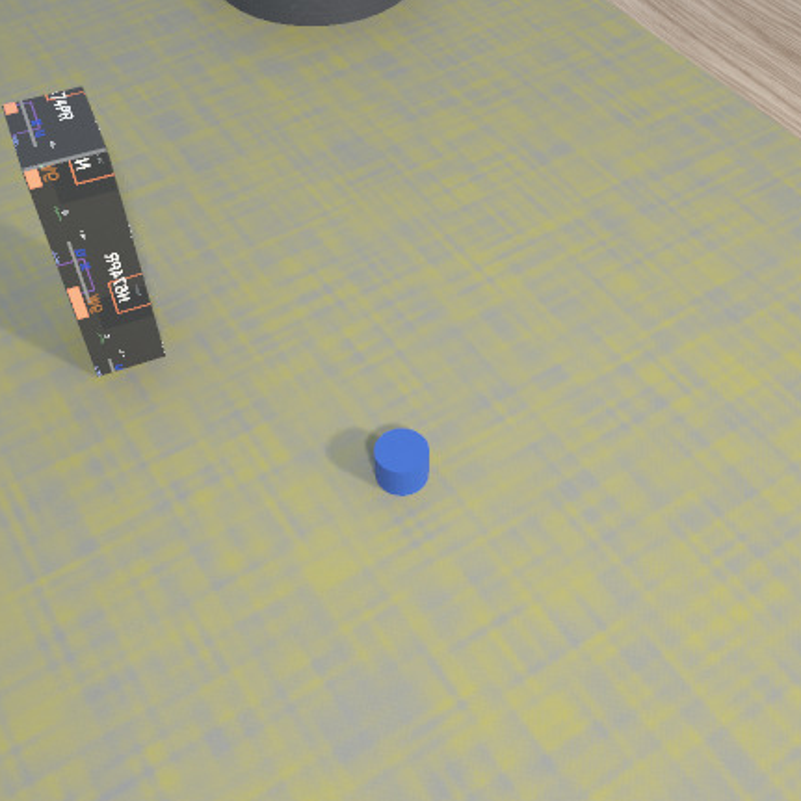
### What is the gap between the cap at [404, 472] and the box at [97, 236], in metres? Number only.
0.097

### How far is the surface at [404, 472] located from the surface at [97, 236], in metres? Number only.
0.129

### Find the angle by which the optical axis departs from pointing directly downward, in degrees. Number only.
39

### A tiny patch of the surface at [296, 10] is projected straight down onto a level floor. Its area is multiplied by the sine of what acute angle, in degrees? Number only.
0

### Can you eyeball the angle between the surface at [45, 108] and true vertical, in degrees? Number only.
90

